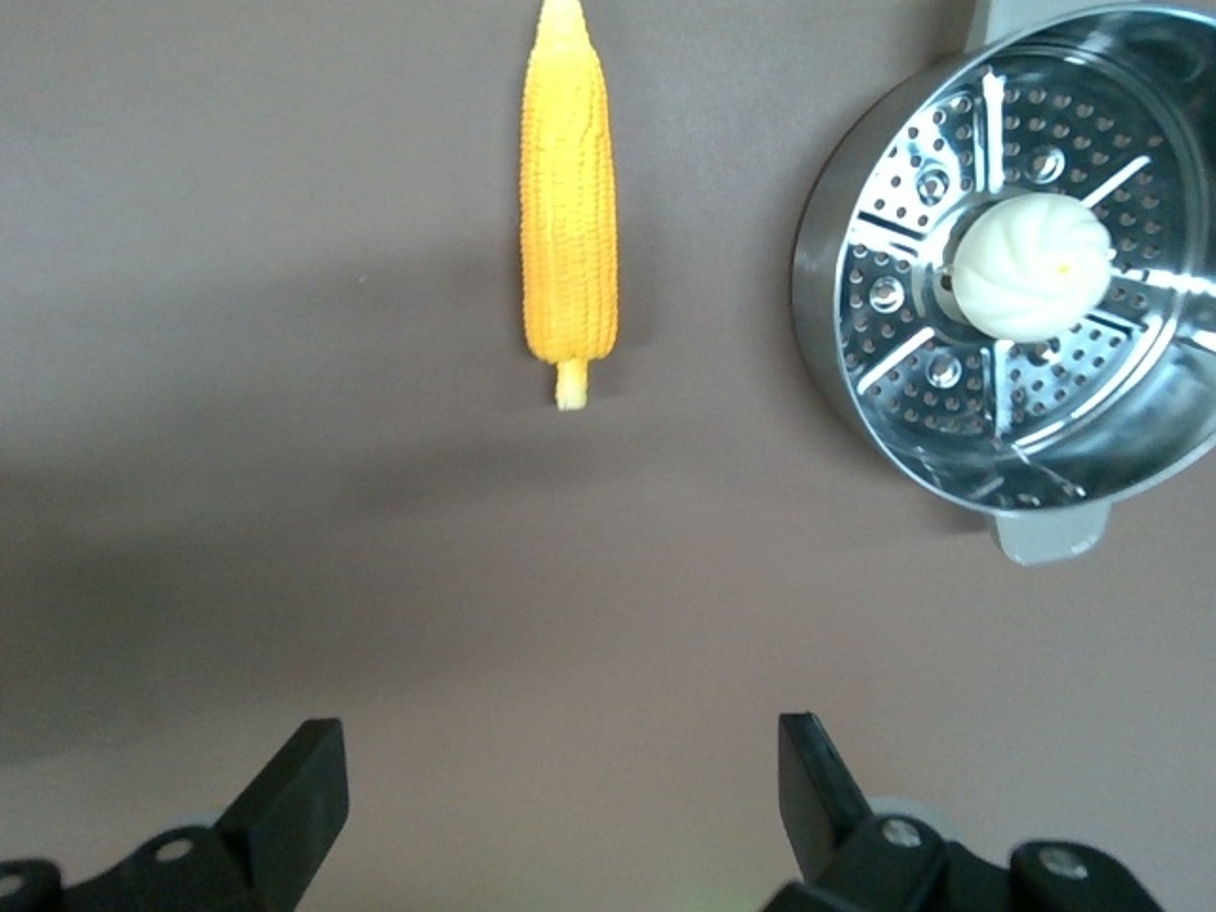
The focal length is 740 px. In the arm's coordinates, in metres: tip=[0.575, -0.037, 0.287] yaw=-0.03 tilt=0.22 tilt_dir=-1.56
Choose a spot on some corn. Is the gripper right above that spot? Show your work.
Corn: pixel (567, 181)
Spot straight below the gripper: (584, 398)
Gap right in the picture ≈ -0.005 m
Gap up in the picture ≈ 0.120 m
Picture right, in the arm's axes = (cos(yaw), sin(yaw)) = (cos(-0.03), sin(-0.03)) = (1.000, -0.030)
Picture up, in the arm's axes = (-sin(yaw), cos(yaw)) = (0.030, 1.000)
Move = gap right · picture right + gap up · picture up = -0.005 · (1.000, -0.030) + 0.120 · (0.030, 1.000) = (-0.001, 0.120) m
Goal = tip + move = (0.575, -0.037) + (-0.001, 0.120) = (0.574, 0.083) m
Distance to move = √((-0.001)² + 0.120²) = 0.120 m
Lined up (within 0.02 m)? 0.120 ≥ 0.02, so no
